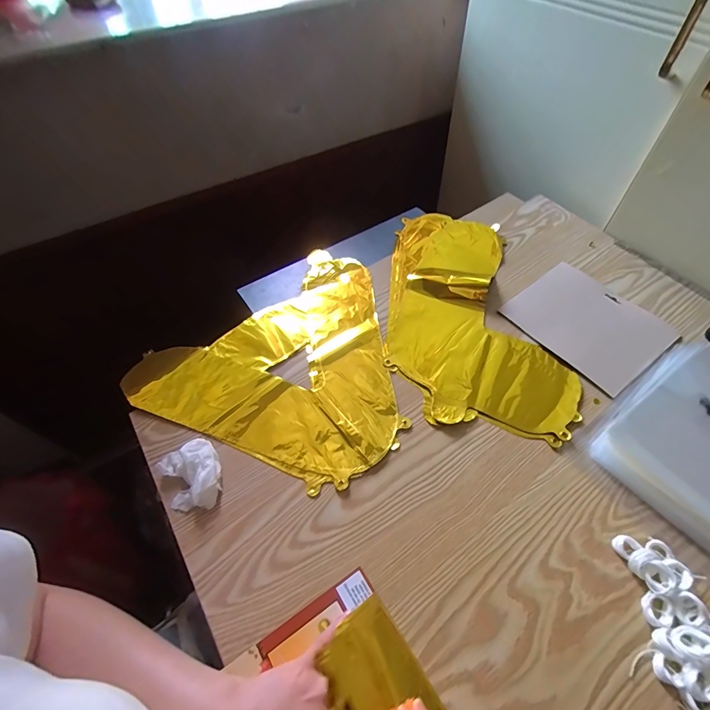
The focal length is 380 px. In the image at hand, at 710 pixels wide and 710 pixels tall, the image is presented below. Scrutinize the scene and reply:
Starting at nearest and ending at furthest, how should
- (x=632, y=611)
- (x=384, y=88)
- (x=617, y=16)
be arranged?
(x=632, y=611) < (x=617, y=16) < (x=384, y=88)

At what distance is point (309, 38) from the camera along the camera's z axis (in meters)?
0.810

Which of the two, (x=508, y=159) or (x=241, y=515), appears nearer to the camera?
(x=241, y=515)

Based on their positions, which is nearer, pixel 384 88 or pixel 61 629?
pixel 61 629

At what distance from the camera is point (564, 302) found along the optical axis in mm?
586

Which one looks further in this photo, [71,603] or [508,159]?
[508,159]

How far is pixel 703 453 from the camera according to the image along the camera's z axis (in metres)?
0.423

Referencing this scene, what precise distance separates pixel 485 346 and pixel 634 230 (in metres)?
0.356

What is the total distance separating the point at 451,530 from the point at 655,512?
22.3cm

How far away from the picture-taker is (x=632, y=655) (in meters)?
0.338

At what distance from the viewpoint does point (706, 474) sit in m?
0.411

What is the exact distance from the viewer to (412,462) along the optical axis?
44.7cm

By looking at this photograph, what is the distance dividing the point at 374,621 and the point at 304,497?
0.452 feet

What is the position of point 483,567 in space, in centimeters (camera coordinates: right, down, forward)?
(13.0, 21.5, 38.0)

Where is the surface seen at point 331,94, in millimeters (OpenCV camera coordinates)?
(-58, -643, 928)

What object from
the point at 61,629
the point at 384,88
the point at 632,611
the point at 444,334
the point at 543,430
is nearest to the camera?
the point at 61,629

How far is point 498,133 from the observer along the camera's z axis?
97.9cm

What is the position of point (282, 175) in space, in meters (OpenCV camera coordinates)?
(-0.177, -0.440, 0.920)

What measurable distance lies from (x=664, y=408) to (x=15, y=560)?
0.654 meters

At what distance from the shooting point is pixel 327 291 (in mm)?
620

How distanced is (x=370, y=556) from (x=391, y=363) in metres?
0.245

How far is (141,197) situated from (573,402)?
89.1 centimetres

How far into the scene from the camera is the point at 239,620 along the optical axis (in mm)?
360
